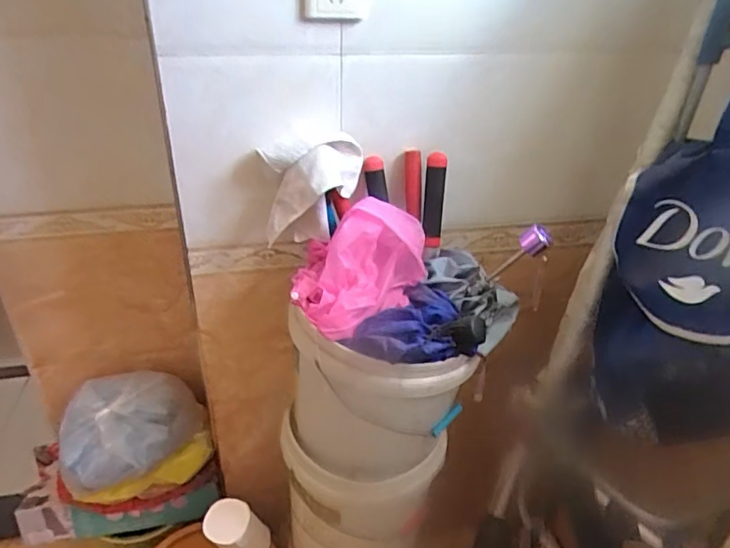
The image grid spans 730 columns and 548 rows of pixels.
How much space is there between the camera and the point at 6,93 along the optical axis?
2.881 feet

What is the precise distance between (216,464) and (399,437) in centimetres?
53.8

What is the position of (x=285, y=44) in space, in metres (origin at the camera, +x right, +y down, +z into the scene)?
(-0.113, -0.325, 0.765)

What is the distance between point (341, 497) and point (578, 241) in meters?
0.619

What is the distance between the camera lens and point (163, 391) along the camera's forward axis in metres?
1.123

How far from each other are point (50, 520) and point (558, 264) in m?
1.171

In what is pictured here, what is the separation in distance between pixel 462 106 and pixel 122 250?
0.708 meters

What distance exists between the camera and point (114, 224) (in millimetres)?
1031

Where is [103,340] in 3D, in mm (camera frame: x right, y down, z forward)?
(-571, 144, 1177)

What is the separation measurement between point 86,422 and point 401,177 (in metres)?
0.772

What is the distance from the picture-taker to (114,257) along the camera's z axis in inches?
42.70

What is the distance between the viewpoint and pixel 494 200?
123.1cm

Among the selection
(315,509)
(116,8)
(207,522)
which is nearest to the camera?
(116,8)

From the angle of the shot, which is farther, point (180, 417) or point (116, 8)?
point (180, 417)

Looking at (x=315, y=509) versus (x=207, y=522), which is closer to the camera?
(x=315, y=509)

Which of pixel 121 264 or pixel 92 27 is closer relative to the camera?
pixel 92 27

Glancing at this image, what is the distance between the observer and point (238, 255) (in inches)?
35.22

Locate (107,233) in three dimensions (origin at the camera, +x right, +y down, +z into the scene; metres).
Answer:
(-0.501, -0.079, 1.047)

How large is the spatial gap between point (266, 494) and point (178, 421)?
0.252 metres

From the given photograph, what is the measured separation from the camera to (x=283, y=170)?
789 mm

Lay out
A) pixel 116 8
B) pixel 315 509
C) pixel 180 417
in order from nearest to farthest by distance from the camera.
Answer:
pixel 116 8 → pixel 315 509 → pixel 180 417

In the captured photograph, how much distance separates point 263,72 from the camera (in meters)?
0.731

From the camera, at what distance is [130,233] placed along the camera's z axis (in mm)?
1050
